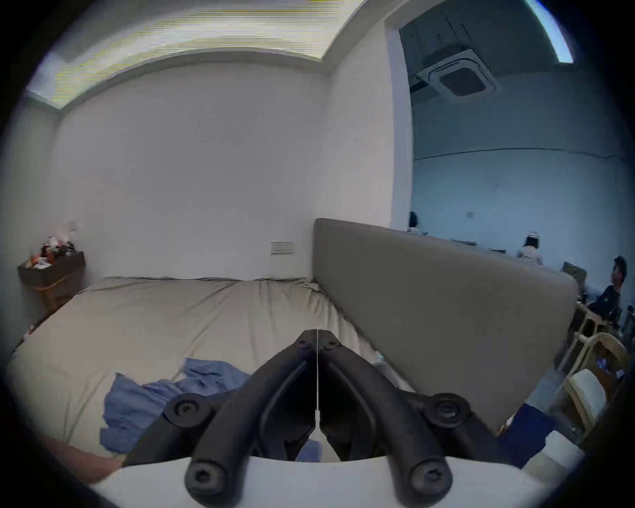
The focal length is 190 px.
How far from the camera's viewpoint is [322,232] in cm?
131.1

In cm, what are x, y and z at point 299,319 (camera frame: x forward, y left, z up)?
(94.2, 9.5, -34.1)

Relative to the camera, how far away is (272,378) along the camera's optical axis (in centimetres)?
6.5

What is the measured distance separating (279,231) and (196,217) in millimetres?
654

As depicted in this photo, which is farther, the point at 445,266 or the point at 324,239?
the point at 324,239

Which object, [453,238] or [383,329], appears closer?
[383,329]

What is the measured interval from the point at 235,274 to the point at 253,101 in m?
1.400

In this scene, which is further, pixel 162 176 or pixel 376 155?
pixel 162 176

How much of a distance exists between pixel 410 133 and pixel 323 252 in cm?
89.8

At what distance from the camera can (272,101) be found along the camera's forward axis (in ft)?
3.784

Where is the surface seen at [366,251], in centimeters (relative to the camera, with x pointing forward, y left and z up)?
(78.7, -21.2, 1.5)

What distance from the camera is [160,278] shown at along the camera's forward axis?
3.863ft

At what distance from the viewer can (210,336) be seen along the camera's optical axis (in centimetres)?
70.2

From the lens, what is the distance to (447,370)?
0.372 meters

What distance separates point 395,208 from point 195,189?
4.345 ft

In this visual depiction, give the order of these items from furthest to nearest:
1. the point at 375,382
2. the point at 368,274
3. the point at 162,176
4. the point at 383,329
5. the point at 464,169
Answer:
the point at 464,169 → the point at 162,176 → the point at 368,274 → the point at 383,329 → the point at 375,382

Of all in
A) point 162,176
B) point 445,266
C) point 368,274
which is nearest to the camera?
point 445,266

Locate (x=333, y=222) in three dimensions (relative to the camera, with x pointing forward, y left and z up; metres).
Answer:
(1.147, -0.100, 0.196)

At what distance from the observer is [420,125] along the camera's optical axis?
5.582 meters

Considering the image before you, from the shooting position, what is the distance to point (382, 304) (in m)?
0.681

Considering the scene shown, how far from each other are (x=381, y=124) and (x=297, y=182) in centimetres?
82.0

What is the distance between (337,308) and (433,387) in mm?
724

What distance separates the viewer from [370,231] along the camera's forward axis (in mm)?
769
